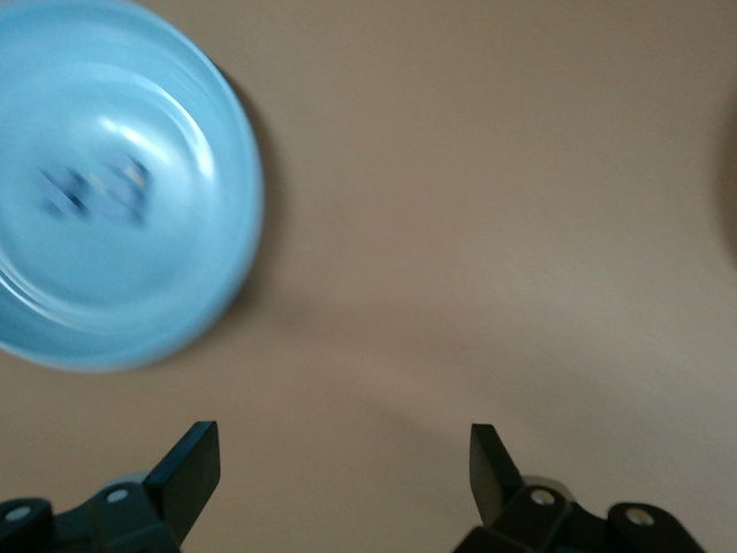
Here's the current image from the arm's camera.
From the camera, how far is the spot at [440, 20]? (in centimetres) No need to be exact. Digits only.
25
From the camera, how far is the spot at [327, 297]? (in centimetres) No need to be exact. Digits only.
27
From the camera, how far is the spot at [574, 265]? (in centimetres) No need to be exact. Digits only.
27
From the camera, how far is the spot at [19, 377]? (in centimetres) No need to be exact. Digits only.
27
From the camera, how far is the spot at [131, 398]? (in centimetres) No need to be exact. Digits only.
28
From the camera, how far is the spot at [446, 441]? (in centimetres) No need to be exact. Digits only.
28
